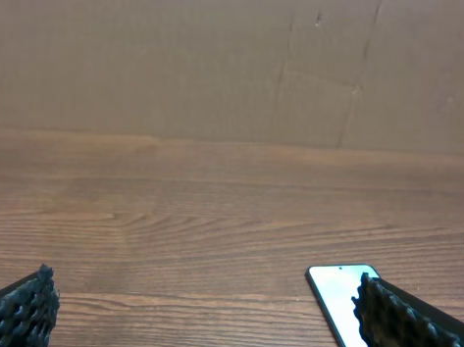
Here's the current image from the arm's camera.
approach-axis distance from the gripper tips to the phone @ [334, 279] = 17.4 centimeters
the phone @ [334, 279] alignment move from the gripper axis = right 12.7 centimeters; down 16.4 centimeters
